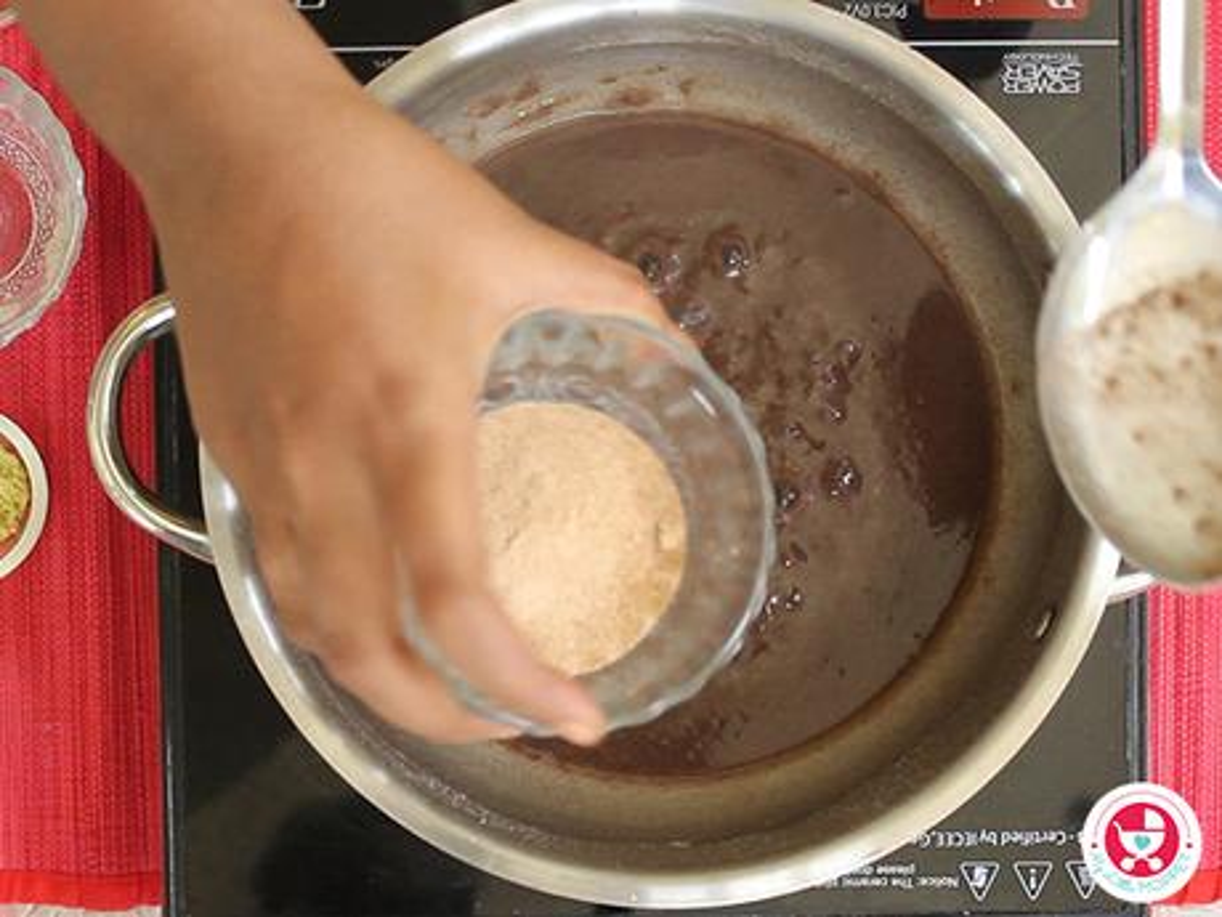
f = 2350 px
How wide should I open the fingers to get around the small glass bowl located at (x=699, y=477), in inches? around 4 in
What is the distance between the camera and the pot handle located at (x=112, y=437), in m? around 0.56 m
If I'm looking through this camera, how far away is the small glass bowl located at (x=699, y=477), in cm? around 57 cm
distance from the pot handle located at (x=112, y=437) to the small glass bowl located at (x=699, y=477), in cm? around 14 cm
